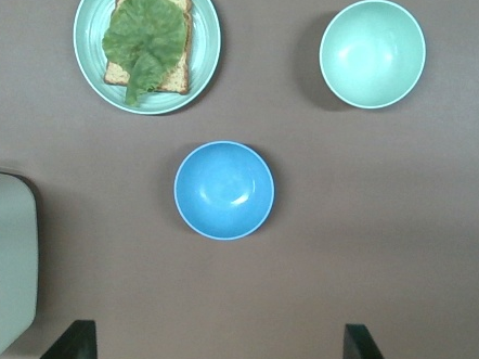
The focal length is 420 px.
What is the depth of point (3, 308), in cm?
54.4
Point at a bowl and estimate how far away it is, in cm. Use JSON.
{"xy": [372, 52], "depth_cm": 57.8}
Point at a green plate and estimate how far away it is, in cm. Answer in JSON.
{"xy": [95, 9], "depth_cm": 57.2}
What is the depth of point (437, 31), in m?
0.580
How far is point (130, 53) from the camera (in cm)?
56.1
